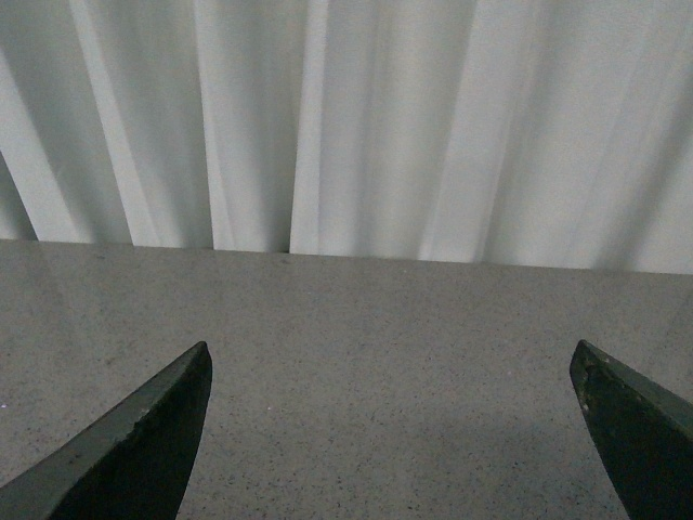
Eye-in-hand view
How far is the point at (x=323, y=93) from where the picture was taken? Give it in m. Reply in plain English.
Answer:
The camera is 0.529m from the point at (x=323, y=93).
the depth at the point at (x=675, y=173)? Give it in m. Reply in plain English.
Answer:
0.577m or so.
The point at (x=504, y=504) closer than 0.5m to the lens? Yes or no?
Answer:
yes
